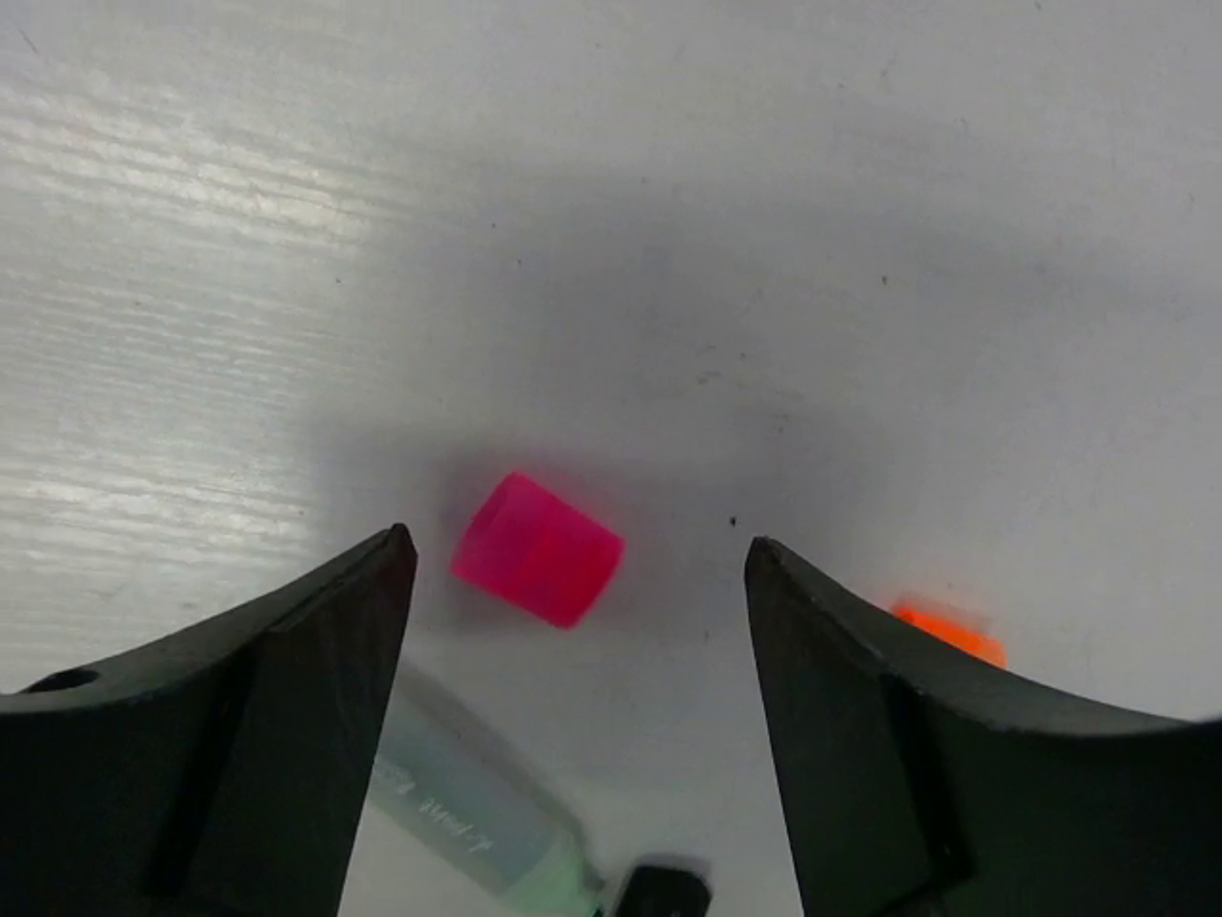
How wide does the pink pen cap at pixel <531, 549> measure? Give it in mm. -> 33 millimetres
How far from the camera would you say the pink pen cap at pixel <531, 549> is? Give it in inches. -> 6 inches
